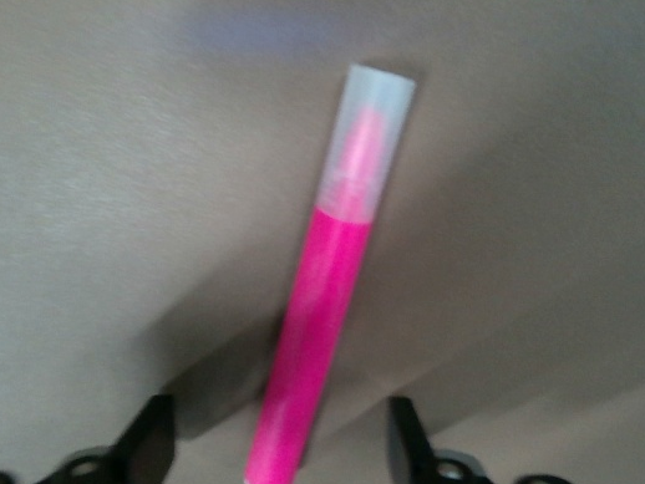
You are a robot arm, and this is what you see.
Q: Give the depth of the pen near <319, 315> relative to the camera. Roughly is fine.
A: 13 centimeters
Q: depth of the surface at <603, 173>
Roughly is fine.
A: 13 centimeters
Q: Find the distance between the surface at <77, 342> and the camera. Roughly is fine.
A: 15 centimeters
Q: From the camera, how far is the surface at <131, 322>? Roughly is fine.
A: 15 centimeters
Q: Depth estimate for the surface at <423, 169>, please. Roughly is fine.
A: 13 centimeters
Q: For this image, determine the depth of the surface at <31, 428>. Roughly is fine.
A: 16 centimeters
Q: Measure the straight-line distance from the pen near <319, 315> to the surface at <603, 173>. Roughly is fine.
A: 9 centimeters
